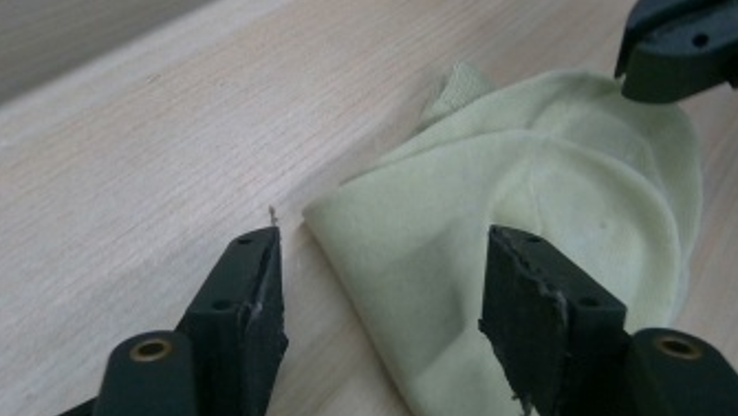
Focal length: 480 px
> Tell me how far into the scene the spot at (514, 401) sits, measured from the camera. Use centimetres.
10.0 centimetres
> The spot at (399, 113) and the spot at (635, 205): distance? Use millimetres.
71 millimetres
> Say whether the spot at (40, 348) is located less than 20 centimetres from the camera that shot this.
yes
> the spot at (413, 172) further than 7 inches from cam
no
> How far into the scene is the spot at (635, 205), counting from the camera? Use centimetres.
12.8 centimetres
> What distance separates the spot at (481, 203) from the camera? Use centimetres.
11.0 centimetres
